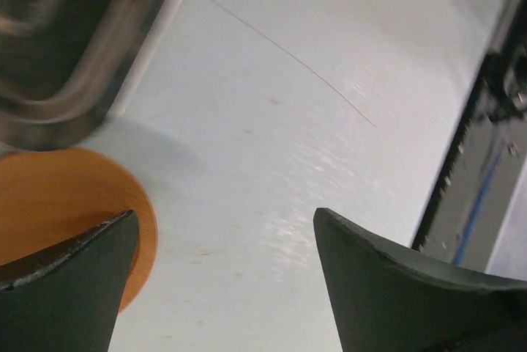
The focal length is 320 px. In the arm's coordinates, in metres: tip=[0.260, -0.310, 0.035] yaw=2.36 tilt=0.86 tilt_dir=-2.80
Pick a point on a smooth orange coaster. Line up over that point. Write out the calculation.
Smooth orange coaster: pixel (24, 213)
Where the gripper would land: (199, 204)
Gap right in the image ≈ -0.083 m
Gap up in the image ≈ 0.005 m, after correcting for the viewing angle (in raw pixels, the point is below the landing spot)
Image right, in the arm's axes = (cos(yaw), sin(yaw)) = (cos(2.36), sin(2.36)) = (-0.710, 0.704)
Image up, in the arm's axes = (-sin(yaw), cos(yaw)) = (-0.704, -0.710)
Move = gap right × image right + gap up × image up = -0.083 × (-0.710, 0.704) + 0.005 × (-0.704, -0.710) = (0.055, -0.062) m
New position = tip + move = (0.260, -0.310) + (0.055, -0.062) = (0.315, -0.372) m
Length of the move = √(0.055² + (-0.062)²) = 0.083 m
Lined up before the move (within 0.02 m)? 0.083 ≥ 0.02, so no
